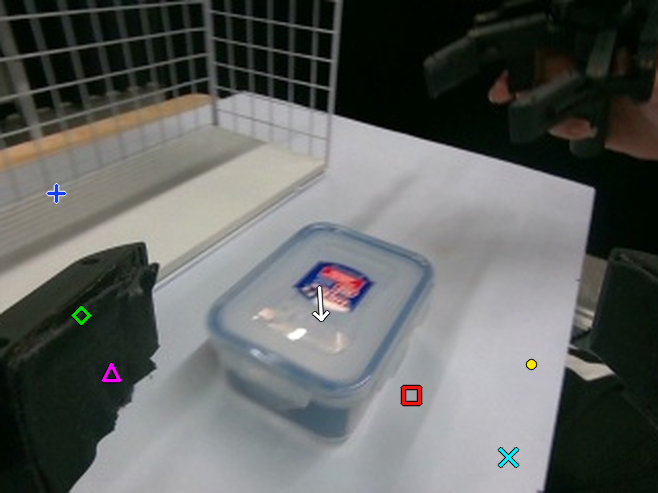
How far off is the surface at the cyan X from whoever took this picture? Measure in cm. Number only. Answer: 22.8
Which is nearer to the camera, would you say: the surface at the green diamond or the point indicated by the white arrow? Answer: surface at the green diamond
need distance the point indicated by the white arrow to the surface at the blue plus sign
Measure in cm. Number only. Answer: 28.4
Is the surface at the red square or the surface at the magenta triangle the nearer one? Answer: surface at the magenta triangle
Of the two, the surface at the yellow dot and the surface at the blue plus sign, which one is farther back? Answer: surface at the blue plus sign
